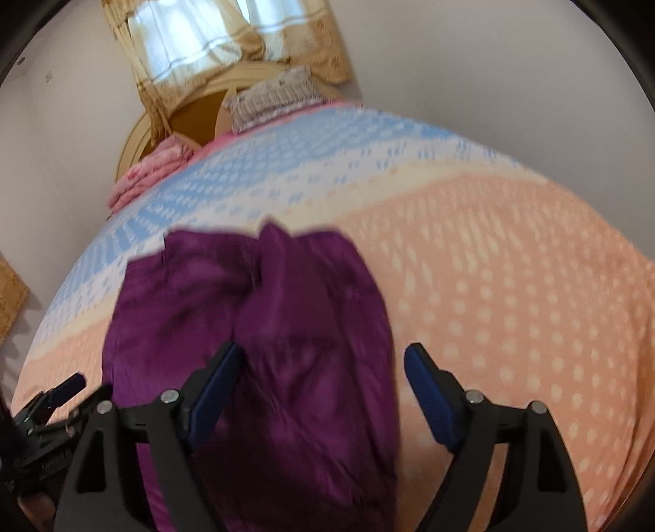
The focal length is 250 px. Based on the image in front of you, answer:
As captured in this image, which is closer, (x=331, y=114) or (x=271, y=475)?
(x=271, y=475)

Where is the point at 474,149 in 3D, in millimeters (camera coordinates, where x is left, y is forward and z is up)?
(-256, 324, 222)

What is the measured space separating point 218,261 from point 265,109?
1.319 m

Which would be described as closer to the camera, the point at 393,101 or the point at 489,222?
the point at 489,222

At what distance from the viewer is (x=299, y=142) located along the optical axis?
569mm

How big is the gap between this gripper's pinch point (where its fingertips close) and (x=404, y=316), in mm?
61

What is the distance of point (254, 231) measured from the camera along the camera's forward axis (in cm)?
29.5

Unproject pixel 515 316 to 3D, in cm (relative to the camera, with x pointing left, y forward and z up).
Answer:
(-12.5, 12.7, -2.2)

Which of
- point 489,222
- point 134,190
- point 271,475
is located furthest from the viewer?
point 134,190

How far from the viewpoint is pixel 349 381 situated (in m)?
0.116

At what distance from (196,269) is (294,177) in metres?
0.284

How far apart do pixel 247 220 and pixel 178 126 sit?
1521mm

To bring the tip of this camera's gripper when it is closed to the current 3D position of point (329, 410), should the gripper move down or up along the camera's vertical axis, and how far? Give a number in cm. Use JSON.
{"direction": "down", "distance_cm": 2.1}

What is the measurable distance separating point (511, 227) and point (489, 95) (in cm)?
122.1

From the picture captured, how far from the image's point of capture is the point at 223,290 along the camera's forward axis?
0.157 m

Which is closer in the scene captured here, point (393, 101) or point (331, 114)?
point (331, 114)

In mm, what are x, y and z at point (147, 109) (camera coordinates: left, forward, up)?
(1100, 1038, 1099)

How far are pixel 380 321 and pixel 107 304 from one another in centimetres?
42.5

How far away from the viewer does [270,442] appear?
0.098 meters

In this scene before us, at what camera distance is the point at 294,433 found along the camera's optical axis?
9.9cm

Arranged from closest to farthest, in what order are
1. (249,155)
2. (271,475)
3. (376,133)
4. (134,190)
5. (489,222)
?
(271,475) → (489,222) → (376,133) → (249,155) → (134,190)

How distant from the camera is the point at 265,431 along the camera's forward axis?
0.101 m

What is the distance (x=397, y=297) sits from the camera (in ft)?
0.557

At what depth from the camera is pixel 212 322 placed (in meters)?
0.144

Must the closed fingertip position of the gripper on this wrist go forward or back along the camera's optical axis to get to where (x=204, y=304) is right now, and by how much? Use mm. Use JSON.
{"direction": "forward", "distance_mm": 24}

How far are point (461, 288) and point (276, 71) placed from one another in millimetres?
1639

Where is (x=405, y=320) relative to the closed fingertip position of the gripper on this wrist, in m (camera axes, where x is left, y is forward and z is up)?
(-0.053, 0.025, 0.012)
